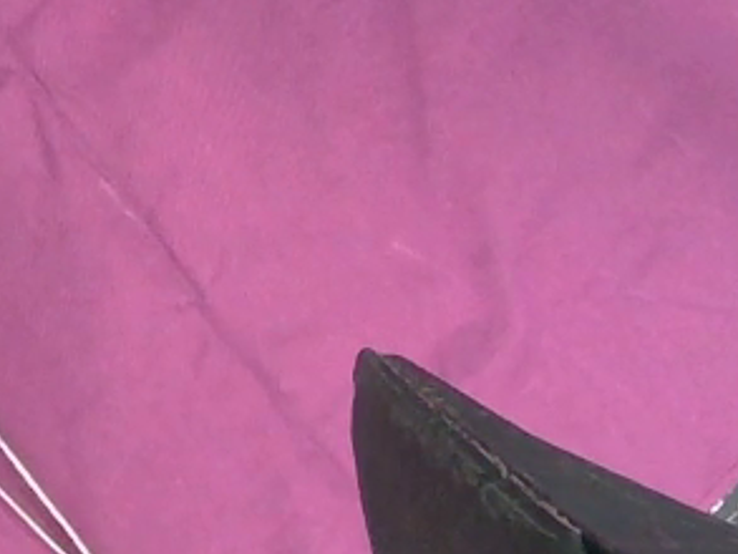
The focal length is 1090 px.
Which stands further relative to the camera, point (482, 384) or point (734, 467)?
point (734, 467)

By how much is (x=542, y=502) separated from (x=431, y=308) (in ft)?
0.891

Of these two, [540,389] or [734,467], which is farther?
[734,467]

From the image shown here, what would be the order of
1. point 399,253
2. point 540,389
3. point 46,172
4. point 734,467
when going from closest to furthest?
point 46,172, point 399,253, point 540,389, point 734,467

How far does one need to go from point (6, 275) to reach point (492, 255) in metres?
0.161

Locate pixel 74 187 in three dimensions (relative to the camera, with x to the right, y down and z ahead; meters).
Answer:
(-0.085, -0.026, 0.305)

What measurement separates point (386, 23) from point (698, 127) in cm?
12.5

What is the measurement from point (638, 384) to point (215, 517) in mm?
159

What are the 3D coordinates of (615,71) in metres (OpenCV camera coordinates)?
(0.080, -0.069, 0.391)

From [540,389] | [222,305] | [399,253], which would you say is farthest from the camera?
[540,389]

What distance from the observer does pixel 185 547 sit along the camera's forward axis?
33.5cm

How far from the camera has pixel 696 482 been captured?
0.426 metres

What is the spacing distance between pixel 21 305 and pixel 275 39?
0.111 metres

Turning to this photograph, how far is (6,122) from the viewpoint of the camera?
0.293m

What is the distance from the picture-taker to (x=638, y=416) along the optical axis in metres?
0.411

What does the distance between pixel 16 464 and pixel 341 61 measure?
157mm

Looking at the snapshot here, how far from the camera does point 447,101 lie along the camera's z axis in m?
0.361

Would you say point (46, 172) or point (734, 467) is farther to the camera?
point (734, 467)

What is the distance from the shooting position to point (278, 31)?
13.01 inches

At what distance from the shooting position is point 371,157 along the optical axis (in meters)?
0.350

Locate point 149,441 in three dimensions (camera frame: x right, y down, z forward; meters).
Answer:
(-0.066, 0.050, 0.325)

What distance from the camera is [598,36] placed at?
38.6cm

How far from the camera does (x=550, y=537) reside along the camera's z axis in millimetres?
90
